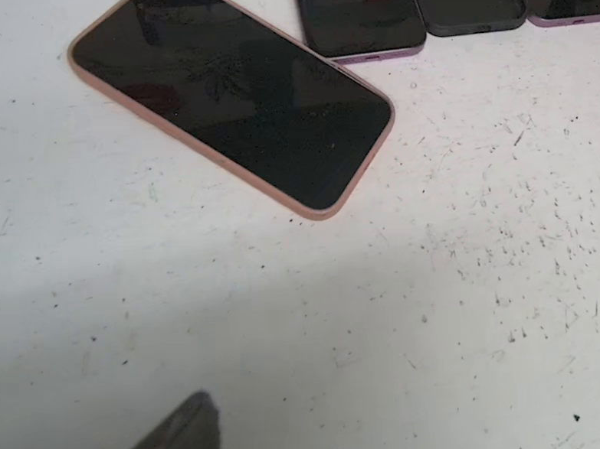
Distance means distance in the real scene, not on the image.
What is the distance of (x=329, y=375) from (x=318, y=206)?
0.071 meters

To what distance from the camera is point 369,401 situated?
0.769 ft

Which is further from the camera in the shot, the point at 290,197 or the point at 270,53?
the point at 270,53

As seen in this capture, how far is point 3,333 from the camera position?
9.86 inches

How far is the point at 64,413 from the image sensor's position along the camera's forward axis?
240 millimetres

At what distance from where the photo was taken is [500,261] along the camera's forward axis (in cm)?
25.0

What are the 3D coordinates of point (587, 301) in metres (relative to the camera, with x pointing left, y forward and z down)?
(-0.142, 0.242, 0.039)

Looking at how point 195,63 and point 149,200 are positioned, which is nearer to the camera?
point 149,200

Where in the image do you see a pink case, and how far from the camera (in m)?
(232, 92), 0.281 m

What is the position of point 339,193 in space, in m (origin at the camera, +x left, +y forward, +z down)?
(-0.020, 0.262, -0.014)

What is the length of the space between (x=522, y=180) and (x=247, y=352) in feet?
0.506

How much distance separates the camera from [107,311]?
25.1 centimetres

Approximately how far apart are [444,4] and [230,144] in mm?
149

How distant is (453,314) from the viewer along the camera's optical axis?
0.798ft

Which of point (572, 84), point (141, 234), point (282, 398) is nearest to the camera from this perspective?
point (282, 398)

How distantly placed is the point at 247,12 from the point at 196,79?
1.88 inches

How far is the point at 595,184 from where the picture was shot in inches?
10.29

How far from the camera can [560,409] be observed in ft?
0.748
